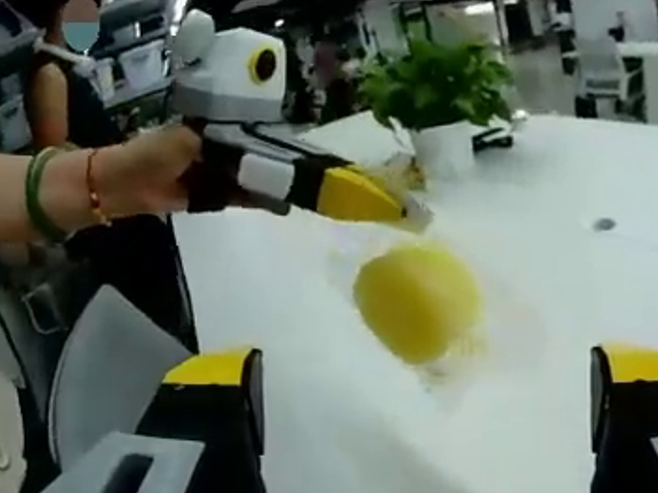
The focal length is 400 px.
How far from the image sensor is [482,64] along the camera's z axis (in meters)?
0.744

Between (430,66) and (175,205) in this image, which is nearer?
(175,205)

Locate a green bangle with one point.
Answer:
[34, 192]

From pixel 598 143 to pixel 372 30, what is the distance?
4895 millimetres

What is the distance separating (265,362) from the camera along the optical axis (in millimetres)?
506

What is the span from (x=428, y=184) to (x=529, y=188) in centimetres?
24.2

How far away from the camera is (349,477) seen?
1.057ft

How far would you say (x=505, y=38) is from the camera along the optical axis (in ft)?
14.111

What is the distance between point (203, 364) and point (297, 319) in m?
0.469

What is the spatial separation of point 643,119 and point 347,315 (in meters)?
3.153

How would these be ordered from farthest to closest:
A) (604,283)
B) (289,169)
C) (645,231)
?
(645,231)
(604,283)
(289,169)

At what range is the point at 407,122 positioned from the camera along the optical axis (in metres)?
0.842

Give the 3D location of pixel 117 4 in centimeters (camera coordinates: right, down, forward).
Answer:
(-138.3, -131.9, 182.0)

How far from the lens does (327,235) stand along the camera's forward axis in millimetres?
797

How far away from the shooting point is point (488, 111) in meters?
0.776

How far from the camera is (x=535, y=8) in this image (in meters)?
3.951

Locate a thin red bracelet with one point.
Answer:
[90, 186]

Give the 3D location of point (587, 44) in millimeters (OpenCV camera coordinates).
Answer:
(2138, -1687, 2497)

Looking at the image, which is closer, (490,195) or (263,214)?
(490,195)
